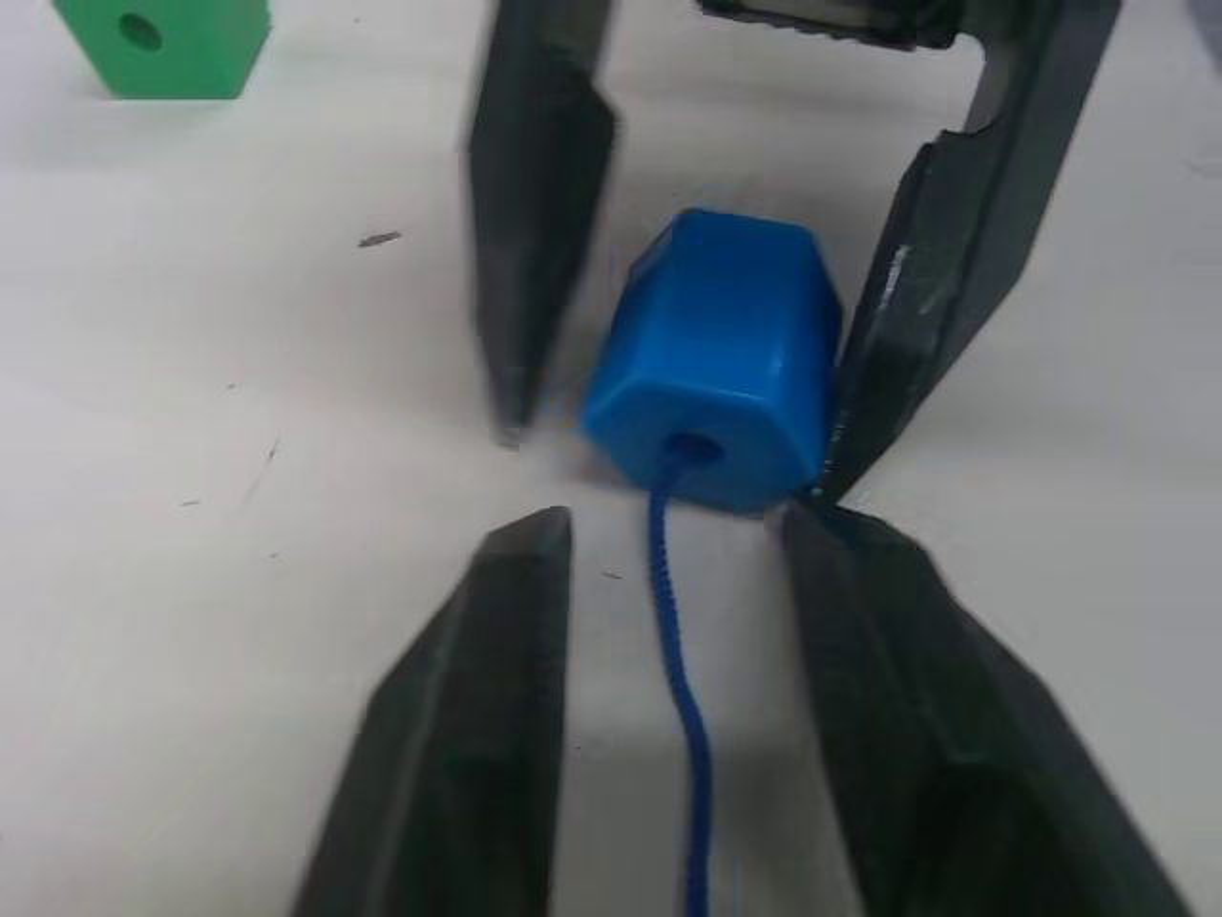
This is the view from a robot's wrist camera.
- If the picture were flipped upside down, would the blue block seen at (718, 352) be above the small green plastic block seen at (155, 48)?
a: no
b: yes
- b
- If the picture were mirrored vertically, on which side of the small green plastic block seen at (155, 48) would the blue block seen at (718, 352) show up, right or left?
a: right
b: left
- a
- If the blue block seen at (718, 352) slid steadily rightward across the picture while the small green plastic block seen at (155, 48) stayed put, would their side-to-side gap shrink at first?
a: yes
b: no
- b
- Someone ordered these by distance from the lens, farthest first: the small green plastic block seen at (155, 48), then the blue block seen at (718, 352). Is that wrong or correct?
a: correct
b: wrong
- a
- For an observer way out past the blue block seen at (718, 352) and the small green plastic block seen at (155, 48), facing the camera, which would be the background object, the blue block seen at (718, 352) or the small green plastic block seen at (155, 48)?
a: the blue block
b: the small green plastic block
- a
